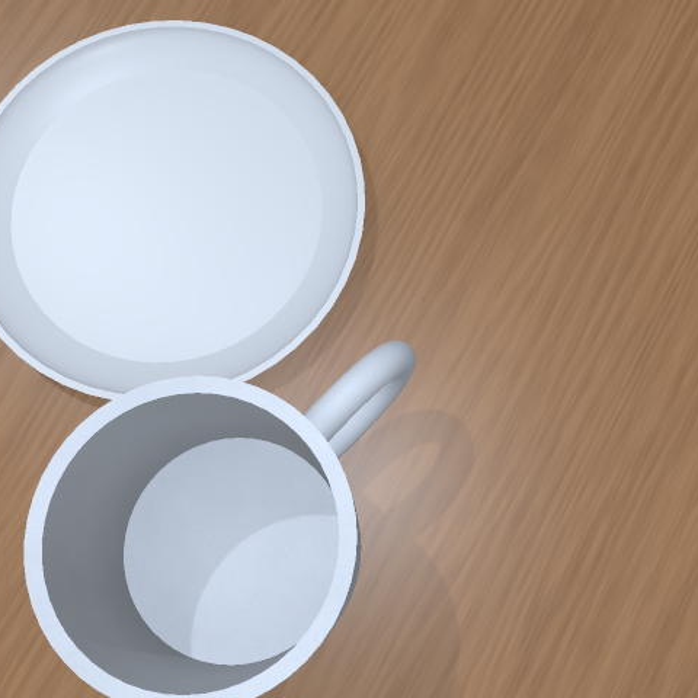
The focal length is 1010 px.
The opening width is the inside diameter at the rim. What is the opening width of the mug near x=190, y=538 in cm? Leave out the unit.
7.4
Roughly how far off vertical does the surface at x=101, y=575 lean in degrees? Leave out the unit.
2
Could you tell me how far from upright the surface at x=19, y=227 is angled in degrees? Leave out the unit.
90
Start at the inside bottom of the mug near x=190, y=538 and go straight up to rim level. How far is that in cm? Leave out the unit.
6.4
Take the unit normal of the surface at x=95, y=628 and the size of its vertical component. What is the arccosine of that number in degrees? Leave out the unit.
88
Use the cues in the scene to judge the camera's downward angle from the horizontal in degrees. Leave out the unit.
76
